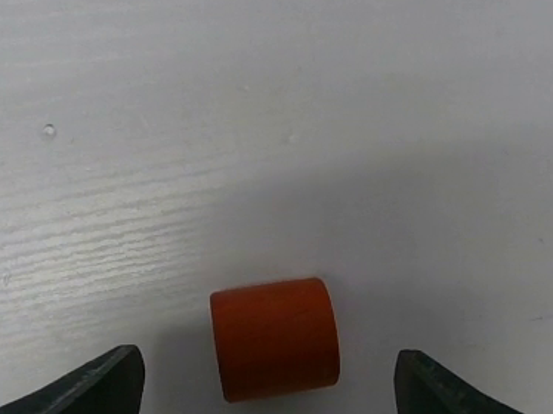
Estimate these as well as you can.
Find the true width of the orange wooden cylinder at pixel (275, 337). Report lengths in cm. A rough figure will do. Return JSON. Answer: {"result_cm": 3}
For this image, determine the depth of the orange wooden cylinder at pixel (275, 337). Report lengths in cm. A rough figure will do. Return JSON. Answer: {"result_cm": 14}
